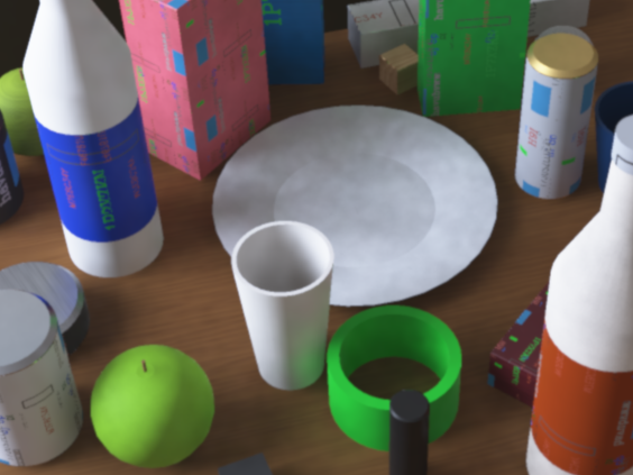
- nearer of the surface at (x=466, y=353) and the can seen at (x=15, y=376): the can seen at (x=15, y=376)
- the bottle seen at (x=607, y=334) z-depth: 75.1 centimeters
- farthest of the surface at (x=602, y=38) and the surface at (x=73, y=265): the surface at (x=602, y=38)
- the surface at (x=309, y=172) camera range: 111.2 centimeters
